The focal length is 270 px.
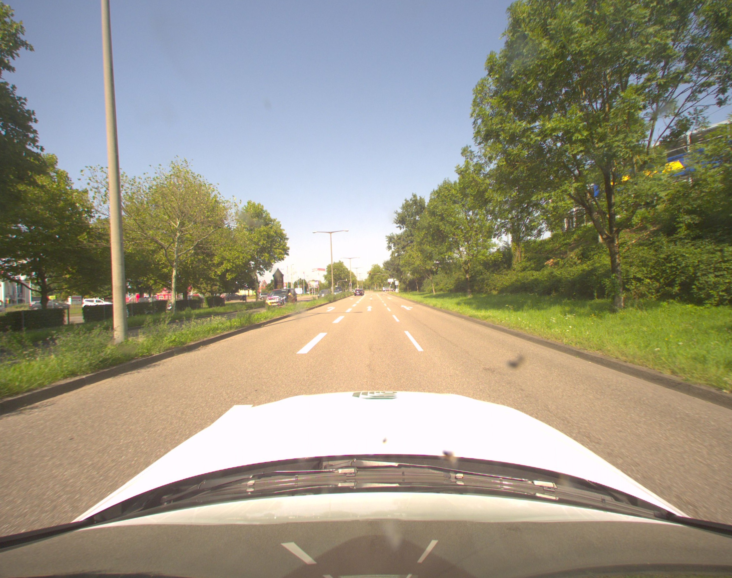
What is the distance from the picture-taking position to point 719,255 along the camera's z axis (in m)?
8.90

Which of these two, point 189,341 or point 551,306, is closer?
point 189,341

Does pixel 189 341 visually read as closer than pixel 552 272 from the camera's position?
Yes

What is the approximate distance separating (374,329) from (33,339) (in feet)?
27.2

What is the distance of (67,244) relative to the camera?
1924 cm

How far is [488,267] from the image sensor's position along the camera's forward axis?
3287 cm

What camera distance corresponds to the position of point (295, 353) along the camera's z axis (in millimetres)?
6583

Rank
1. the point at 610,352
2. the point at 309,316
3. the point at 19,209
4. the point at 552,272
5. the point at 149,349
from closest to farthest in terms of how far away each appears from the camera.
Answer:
the point at 610,352 → the point at 149,349 → the point at 19,209 → the point at 309,316 → the point at 552,272

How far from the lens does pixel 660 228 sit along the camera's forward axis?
14.7 metres

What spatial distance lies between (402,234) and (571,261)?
46064mm

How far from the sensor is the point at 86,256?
68.0 feet

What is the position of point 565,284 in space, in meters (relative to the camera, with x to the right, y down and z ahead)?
(11.43, -0.15, 16.10)

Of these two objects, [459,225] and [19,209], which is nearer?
[19,209]

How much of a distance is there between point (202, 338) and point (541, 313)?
11.9 meters

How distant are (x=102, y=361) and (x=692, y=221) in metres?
20.7

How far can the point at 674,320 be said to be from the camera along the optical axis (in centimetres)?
744

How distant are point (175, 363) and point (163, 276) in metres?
32.8

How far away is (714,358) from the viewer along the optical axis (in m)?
4.08

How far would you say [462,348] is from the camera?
6.70 m

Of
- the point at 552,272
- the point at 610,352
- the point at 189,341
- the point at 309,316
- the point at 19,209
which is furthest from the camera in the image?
the point at 552,272

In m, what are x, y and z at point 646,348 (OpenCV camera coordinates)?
(5.29, 1.17, 5.25)

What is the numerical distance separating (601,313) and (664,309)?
1.84 meters

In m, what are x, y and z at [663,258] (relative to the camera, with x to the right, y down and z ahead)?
(12.09, -1.17, 11.33)
